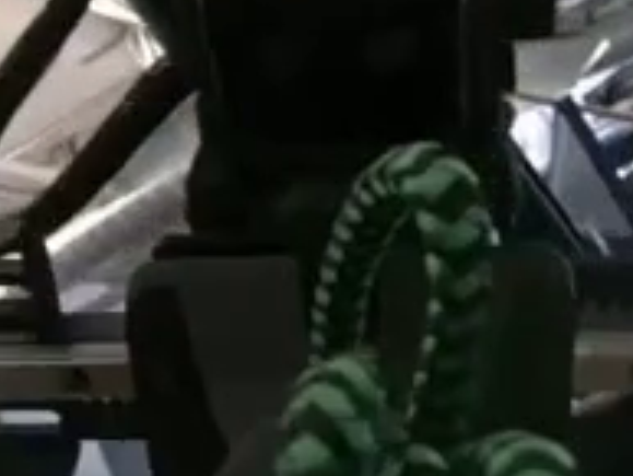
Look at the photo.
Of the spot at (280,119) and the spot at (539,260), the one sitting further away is the spot at (280,119).
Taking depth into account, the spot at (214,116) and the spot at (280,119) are 0.5 inches apart.
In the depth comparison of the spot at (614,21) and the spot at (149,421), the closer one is the spot at (149,421).
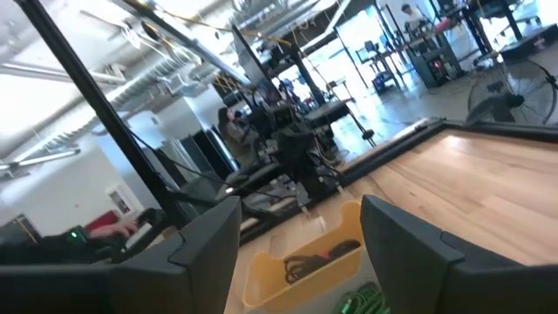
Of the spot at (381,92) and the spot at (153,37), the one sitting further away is the spot at (381,92).
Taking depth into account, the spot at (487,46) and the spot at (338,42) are 87.6 inches apart.
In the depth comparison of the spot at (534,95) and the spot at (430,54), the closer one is the spot at (534,95).
